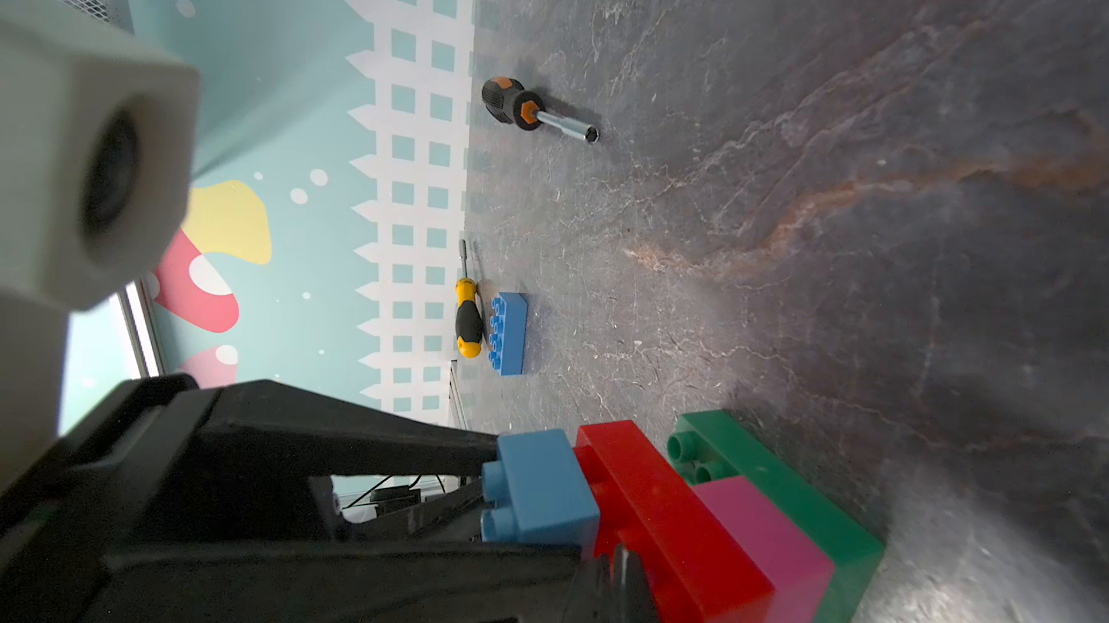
Question: Can I get the width of the small blue brick at (537, 492)?
Answer: ~3.0 cm

Question: Could you figure out which of the yellow-handled screwdriver at (469, 325) and the small blue brick at (537, 492) is farther away?
Answer: the yellow-handled screwdriver

